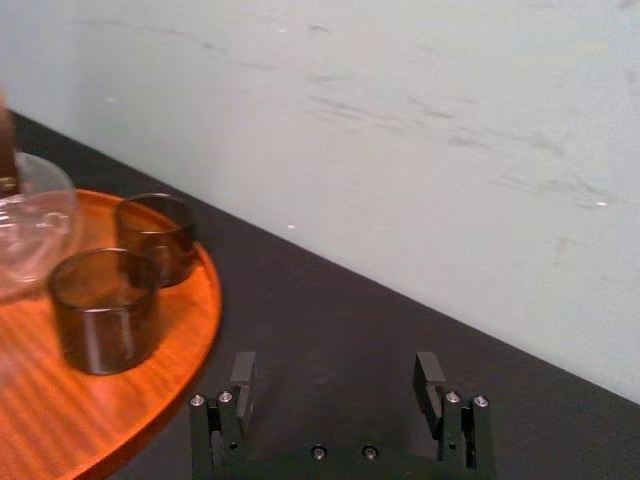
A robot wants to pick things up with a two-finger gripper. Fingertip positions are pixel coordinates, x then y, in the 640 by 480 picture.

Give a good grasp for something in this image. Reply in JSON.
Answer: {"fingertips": [[31, 318], [177, 301]]}

